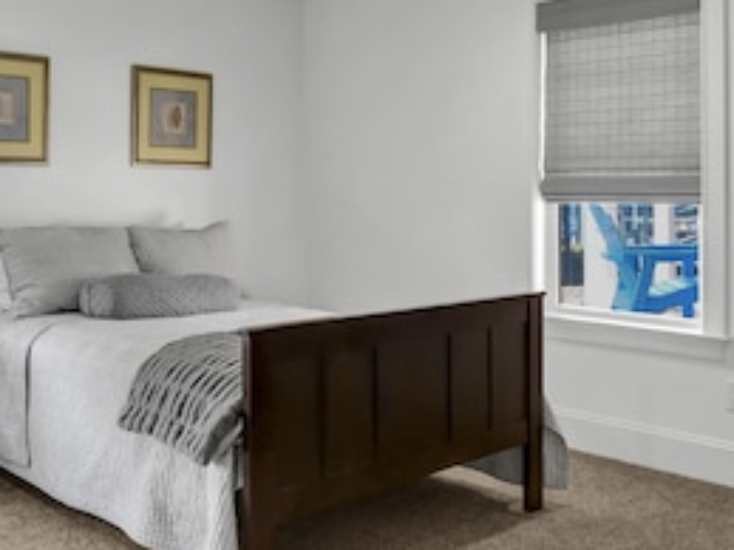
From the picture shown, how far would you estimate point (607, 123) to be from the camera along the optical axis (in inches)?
181

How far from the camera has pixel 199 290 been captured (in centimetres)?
431

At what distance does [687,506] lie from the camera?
4031mm

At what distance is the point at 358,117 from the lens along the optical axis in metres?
5.57

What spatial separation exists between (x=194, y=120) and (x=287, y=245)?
980 millimetres

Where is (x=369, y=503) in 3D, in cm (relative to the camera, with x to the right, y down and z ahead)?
(0, 87, 392)

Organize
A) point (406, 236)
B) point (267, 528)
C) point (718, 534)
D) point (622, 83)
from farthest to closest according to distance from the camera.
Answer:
point (406, 236)
point (622, 83)
point (718, 534)
point (267, 528)

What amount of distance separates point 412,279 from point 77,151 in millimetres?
1896

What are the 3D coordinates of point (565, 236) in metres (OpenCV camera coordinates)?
(0.94, -0.20, 4.95)

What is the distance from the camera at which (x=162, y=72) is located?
5.10 meters

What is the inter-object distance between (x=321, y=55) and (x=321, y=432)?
126 inches

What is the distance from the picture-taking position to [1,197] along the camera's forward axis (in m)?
4.49

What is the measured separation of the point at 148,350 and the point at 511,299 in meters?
1.36

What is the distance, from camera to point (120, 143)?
16.3 ft

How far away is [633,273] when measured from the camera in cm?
488

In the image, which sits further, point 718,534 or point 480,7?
point 480,7

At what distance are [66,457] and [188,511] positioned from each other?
0.75 m

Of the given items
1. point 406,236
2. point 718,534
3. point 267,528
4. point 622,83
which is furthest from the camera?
point 406,236

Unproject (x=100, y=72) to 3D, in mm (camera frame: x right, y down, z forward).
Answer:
(-1355, -1029, 4829)

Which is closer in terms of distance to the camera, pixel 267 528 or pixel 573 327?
pixel 267 528

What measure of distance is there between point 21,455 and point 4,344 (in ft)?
1.50

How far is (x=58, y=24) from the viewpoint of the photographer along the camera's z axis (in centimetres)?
463

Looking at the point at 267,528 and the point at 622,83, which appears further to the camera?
the point at 622,83
